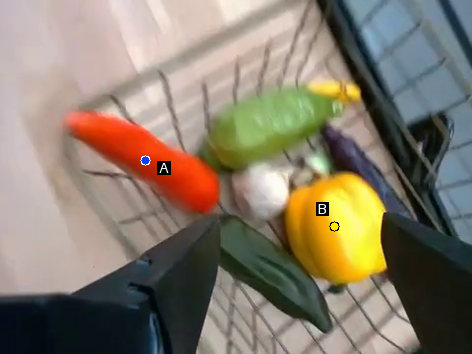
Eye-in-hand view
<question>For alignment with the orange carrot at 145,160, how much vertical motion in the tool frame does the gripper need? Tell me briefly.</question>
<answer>Target offset 0.3 cm up.</answer>
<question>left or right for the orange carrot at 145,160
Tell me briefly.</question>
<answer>Pretty sure it's left.</answer>
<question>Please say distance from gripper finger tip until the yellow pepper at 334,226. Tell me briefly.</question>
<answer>12.1 cm.</answer>
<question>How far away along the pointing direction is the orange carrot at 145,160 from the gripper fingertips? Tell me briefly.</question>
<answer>7.2 cm from the fingertips.</answer>
